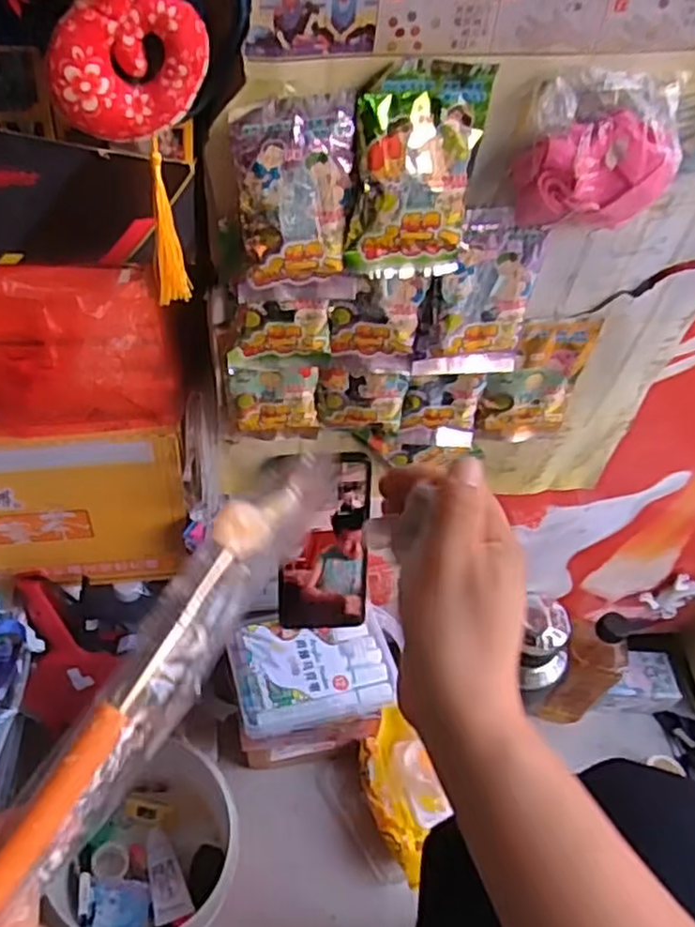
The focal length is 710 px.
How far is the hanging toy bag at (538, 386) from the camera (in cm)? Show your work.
Opposite edges: (476, 436), (602, 319)
Physical size ≈ 12.5 cm
Size in pixels = √((602 − 476)² + (436 − 319)²) = 172 px
Depth = focal length × physical size / size in pixels = 710 × 12.5 / 172 = 51.6 cm
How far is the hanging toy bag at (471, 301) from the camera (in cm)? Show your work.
Opposite edges: (503, 207), (461, 373)
Physical size ≈ 10.9 cm
Size in pixels = √((503 − 461)² + (373 − 207)²) = 171 px
Depth = focal length × physical size / size in pixels = 710 × 10.9 / 171 = 45.3 cm
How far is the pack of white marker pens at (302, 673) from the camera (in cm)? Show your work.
Opposite edges: (234, 687), (392, 656)
Physical size ≈ 14.1 cm
Size in pixels = √((392 − 234)² + (687 − 656)²) = 161 px
Depth = focal length × physical size / size in pixels = 710 × 14.1 / 161 = 62.2 cm
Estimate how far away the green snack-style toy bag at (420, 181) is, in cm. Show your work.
Opposite edges: (428, 59), (412, 274)
Physical size ≈ 11.7 cm
Size in pixels = √((428 − 412)² + (274 − 59)²) = 216 px
Depth = focal length × physical size / size in pixels = 710 × 11.7 / 216 = 38.5 cm
